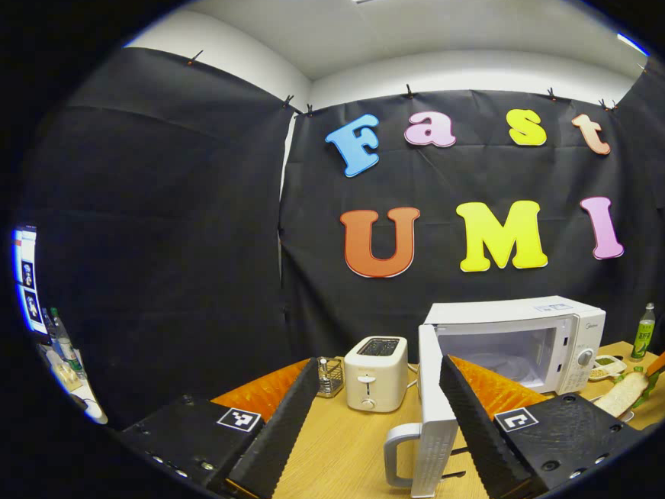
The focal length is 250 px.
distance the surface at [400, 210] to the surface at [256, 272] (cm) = 63
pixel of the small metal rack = [330, 376]
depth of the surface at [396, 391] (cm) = 42
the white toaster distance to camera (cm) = 43
